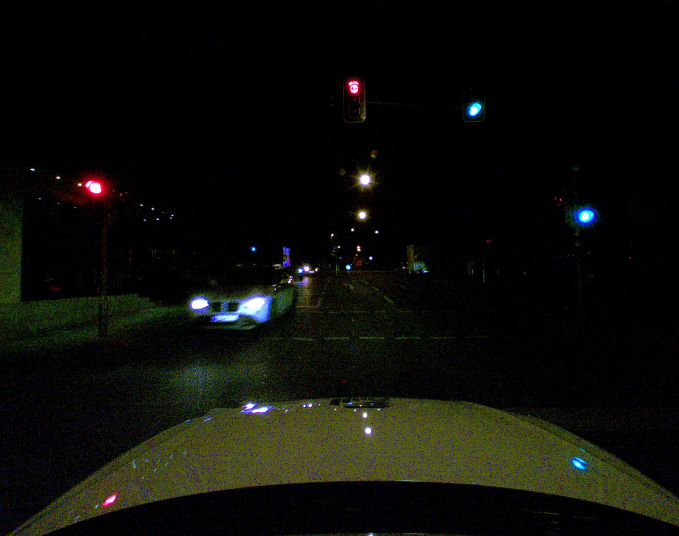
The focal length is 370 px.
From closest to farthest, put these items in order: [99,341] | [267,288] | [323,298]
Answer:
[99,341], [267,288], [323,298]

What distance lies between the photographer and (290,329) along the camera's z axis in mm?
8403

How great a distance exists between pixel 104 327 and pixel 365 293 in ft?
38.2

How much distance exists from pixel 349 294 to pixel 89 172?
10.8 m

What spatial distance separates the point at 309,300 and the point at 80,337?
27.6 ft

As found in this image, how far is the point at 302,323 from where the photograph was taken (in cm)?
918

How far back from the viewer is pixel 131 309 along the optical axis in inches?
440

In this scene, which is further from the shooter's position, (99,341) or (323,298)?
(323,298)

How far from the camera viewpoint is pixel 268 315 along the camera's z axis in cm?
844

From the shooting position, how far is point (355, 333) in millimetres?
7883

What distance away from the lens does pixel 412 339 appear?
280 inches

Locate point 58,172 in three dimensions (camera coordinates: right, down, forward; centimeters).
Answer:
(-522, -175, 701)

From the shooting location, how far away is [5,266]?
7.30 metres

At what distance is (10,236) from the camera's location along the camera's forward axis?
7.39 meters

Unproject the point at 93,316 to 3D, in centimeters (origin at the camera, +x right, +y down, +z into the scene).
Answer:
(-623, 121, 963)

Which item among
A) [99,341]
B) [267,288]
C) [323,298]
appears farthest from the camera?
[323,298]

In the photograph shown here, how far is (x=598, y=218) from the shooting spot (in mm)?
28245

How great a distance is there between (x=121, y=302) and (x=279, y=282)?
478 cm

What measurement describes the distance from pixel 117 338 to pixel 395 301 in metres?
9.26

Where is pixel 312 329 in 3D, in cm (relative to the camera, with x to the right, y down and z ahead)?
(-60, 138, 836)

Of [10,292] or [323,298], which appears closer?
[10,292]

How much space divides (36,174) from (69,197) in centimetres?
172

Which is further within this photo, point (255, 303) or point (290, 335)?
point (255, 303)
